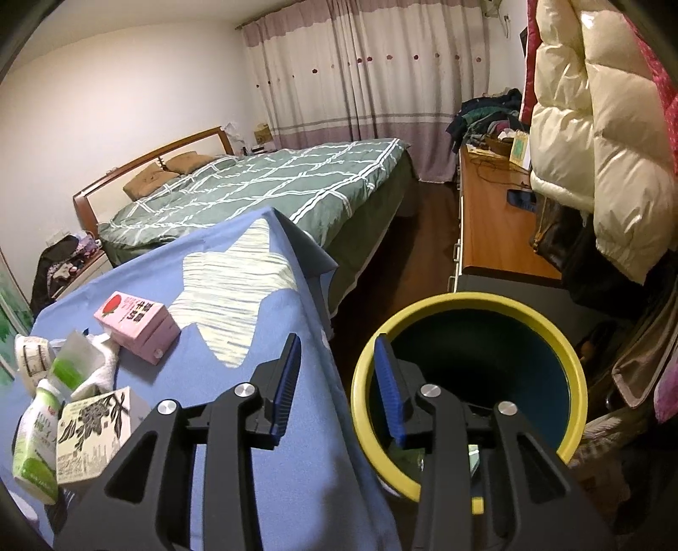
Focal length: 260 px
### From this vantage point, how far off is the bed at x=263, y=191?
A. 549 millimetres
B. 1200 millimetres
B

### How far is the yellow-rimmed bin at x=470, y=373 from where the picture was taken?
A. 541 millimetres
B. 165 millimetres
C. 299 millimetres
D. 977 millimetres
C

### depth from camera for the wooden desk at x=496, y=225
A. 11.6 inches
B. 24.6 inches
B

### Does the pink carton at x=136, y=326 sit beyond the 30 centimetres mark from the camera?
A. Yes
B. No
B

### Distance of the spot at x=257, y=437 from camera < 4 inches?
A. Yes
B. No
A

